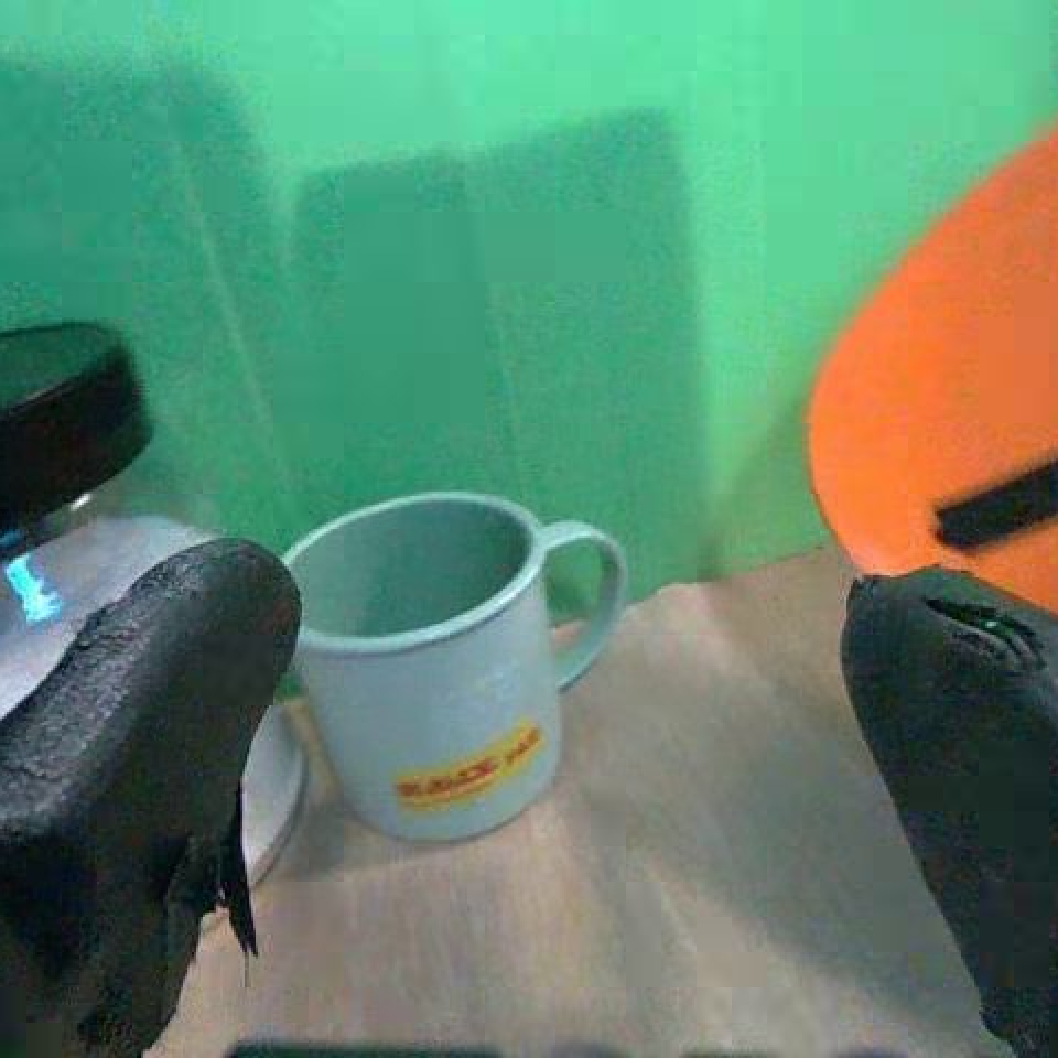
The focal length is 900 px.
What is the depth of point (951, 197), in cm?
32.8
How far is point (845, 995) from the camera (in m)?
0.217
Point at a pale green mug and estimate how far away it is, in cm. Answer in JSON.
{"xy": [444, 664], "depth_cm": 24.2}
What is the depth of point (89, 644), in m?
0.072
